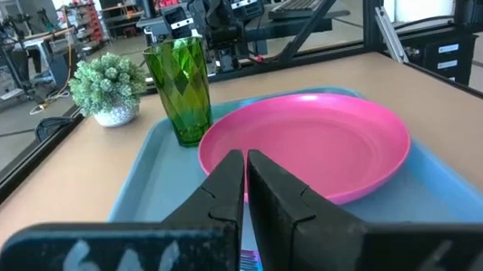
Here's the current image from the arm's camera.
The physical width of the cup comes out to 2.9 inches.
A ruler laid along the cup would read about 6.4 inches.
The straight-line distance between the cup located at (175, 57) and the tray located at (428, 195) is 13.2 inches.
